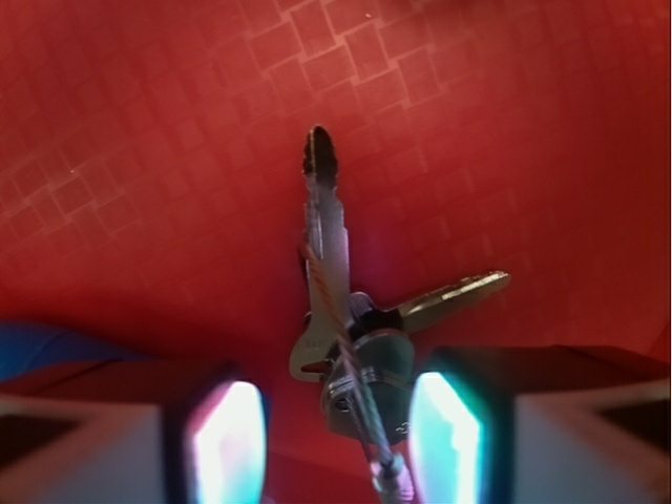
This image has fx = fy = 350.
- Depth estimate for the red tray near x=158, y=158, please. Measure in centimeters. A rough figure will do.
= 8
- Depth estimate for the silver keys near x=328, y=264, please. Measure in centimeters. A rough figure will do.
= 7
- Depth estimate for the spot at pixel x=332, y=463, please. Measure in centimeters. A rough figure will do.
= 10
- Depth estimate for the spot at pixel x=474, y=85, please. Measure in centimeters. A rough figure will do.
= 7
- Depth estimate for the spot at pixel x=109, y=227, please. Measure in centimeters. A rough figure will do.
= 8
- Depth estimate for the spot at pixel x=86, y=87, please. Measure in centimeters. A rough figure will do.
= 7
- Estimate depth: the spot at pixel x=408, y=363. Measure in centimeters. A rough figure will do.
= 8
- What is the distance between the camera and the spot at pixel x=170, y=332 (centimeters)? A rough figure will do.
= 9
